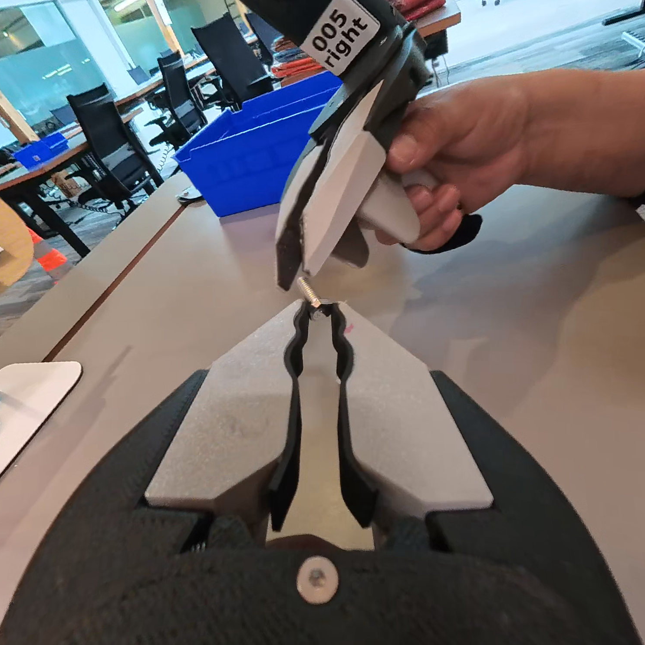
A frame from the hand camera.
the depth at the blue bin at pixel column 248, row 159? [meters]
That's 0.472 meters.

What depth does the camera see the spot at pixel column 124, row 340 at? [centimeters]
Estimated at 38.6 centimeters.

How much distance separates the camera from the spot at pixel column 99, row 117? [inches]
Looks like 98.6 inches.

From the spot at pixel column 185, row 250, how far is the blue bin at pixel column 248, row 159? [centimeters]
Straight line: 15.4 centimeters.

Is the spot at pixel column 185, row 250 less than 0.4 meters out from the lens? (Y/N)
N

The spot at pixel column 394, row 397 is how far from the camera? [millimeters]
86 millimeters from the camera.

